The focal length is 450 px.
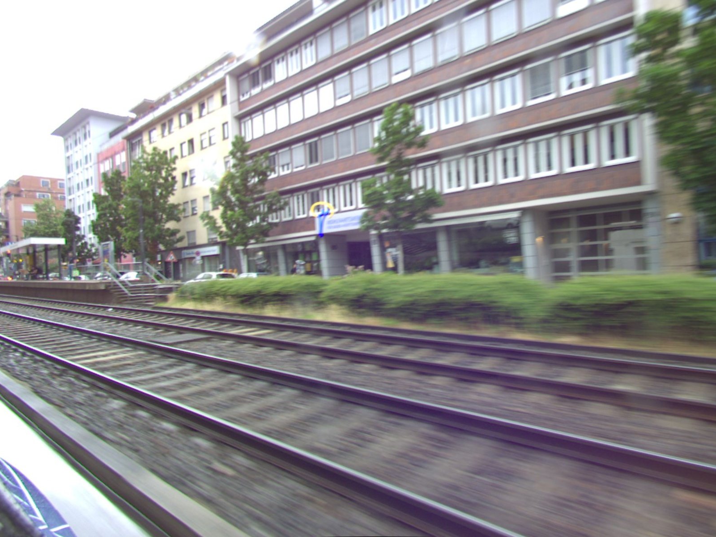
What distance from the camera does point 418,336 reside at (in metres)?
8.98

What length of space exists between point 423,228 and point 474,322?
1418cm

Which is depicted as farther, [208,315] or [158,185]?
[158,185]

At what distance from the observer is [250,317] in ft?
43.1

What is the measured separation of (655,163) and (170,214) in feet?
116

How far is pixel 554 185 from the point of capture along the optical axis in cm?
1889

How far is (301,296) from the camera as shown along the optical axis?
500 inches

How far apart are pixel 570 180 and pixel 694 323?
1332cm

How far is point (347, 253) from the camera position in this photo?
1185 inches

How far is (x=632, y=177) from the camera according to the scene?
55.3 ft

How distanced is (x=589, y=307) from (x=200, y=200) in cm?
3809

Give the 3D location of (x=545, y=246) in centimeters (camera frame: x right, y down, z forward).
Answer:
(882, -102, 2060)

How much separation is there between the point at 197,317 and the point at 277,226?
17326 millimetres

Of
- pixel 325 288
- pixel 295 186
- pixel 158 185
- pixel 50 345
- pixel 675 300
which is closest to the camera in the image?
pixel 675 300

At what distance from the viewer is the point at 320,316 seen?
11.8 metres

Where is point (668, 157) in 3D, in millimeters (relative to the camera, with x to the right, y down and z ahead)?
(9882, -3434, 13757)

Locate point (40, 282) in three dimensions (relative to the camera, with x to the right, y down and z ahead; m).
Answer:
(-22.33, 0.96, 32.56)

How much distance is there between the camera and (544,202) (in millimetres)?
18478

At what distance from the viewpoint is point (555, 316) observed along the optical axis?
786 centimetres

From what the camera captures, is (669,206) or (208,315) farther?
(669,206)

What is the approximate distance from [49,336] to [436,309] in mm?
10017

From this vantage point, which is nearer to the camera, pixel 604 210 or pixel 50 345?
pixel 50 345

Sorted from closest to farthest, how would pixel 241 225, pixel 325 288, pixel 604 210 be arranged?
pixel 325 288
pixel 604 210
pixel 241 225
